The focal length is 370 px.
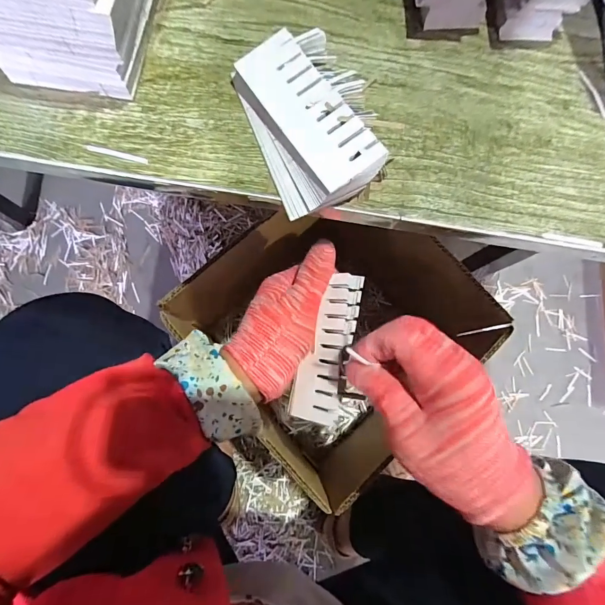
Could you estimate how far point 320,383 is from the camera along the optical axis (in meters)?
0.283

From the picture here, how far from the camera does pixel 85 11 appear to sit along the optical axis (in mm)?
184

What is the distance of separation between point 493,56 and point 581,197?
11.8cm

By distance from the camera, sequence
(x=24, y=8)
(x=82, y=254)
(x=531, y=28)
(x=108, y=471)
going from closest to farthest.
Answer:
(x=24, y=8), (x=108, y=471), (x=531, y=28), (x=82, y=254)

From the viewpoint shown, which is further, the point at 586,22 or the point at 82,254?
the point at 82,254

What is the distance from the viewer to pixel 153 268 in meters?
0.723

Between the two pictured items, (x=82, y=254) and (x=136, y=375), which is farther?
(x=82, y=254)

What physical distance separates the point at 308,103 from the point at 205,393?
0.198 metres

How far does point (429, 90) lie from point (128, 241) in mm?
640

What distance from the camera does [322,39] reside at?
0.793ft

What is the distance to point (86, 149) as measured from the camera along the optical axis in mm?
236

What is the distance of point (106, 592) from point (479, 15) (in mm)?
428

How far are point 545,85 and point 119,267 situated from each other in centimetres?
70.4

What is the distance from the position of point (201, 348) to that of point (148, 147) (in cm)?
14.1

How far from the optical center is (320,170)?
21.4 centimetres

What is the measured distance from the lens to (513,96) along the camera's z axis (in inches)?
10.15

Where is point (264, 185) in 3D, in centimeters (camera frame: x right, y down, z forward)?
(-2.5, -7.5, 23.9)

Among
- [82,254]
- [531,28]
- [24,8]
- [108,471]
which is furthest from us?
[82,254]

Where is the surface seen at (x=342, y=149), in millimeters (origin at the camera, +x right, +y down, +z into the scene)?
(23, -89, 215)

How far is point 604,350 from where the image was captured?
72.6 cm

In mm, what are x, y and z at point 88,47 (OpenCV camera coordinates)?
(-119, -141, 205)

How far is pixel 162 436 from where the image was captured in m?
0.247

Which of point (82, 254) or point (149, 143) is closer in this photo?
point (149, 143)
